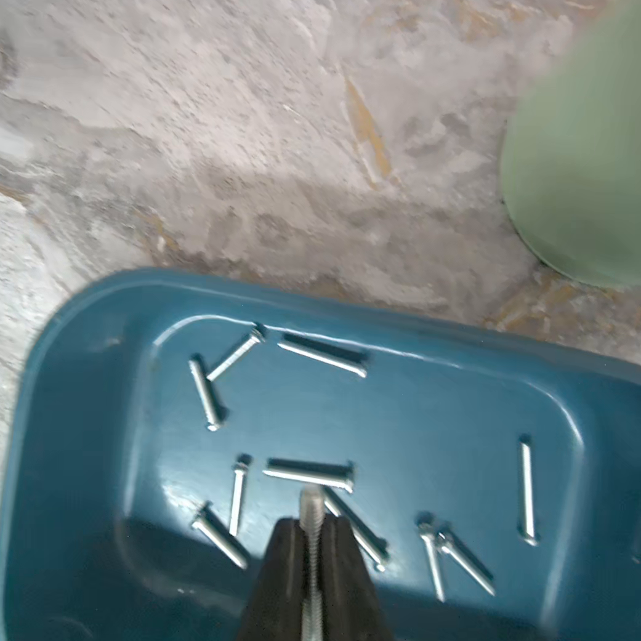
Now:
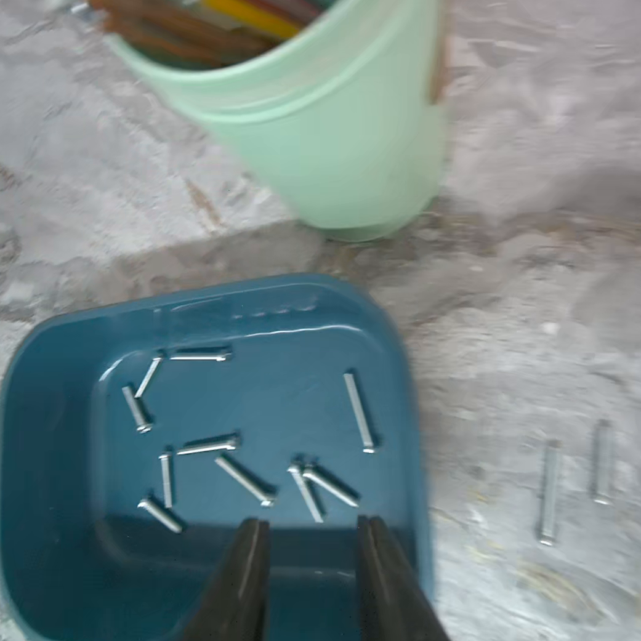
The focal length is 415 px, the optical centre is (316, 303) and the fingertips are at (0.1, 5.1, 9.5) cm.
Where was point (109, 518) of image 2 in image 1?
[135, 522]
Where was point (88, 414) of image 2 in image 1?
[130, 383]
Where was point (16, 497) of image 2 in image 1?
[32, 486]
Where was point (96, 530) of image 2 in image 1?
[115, 534]
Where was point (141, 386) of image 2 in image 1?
[219, 367]
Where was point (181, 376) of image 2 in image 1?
[280, 371]
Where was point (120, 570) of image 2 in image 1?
[138, 589]
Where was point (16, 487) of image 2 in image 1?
[33, 474]
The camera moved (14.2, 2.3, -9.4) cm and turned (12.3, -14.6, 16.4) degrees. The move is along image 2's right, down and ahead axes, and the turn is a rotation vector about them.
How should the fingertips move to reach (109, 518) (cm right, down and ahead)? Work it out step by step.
In image 1: (135, 522)
Lens distortion: small
Corrected for the turn = (135, 522) rotated by (-12.3, 14.6, -16.4) degrees = (318, 667)
Shift in x = 318 - 109 = 209 px
Pixels from centre = 318 - 316 = 2 px
Depth = (focal length * move right - pixels from centre * move ahead) / shift = (415 * 14.2 - 2 * (-9.4)) / 209 = (5893 - (-18.8)) / 209 = 5911.8 / 209 = 28.3 cm
Right of the camera: about -14.1 cm
Down from the camera: about 13.7 cm
From the fingertips = (right, down, depth) - fingertips = (-14.1, 13.7, 28.3) - (0.1, 5.1, 9.5) = (-14.2, 8.6, 18.8) cm
Between the fingers? no
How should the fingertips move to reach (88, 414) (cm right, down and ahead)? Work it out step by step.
In image 1: (130, 383)
Lens distortion: small
Corrected for the turn = (130, 383) rotated by (-12.3, 14.6, -16.4) degrees = (278, 507)
Shift in x = 278 - 88 = 190 px
Pixels from centre = 278 - 316 = -38 px
Depth = (focal length * move right - pixels from centre * move ahead) / shift = (415 * 14.2 - (-38) * (-9.4)) / 190 = (5893 - 357.2) / 190 = 5535.8 / 190 = 29.1 cm
Right of the camera: about -16.0 cm
Down from the camera: about 7.3 cm
From the fingertips = (right, down, depth) - fingertips = (-16.0, 7.3, 29.1) - (0.1, 5.1, 9.5) = (-16.1, 2.2, 19.6) cm
Between the fingers? no
